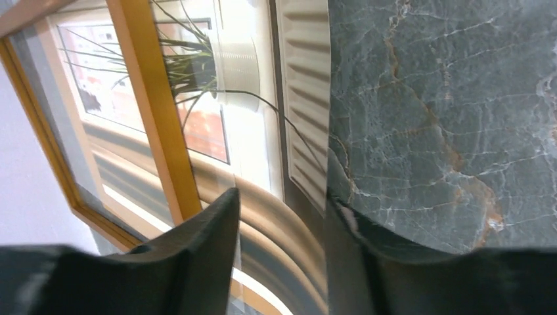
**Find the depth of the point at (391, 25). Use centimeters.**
12.1 centimeters

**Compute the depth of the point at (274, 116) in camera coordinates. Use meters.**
0.173 meters

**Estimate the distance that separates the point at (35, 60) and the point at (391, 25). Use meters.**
0.509 meters

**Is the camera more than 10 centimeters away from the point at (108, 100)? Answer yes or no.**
yes

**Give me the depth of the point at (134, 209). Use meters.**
0.377 meters

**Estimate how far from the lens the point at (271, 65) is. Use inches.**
6.3 inches

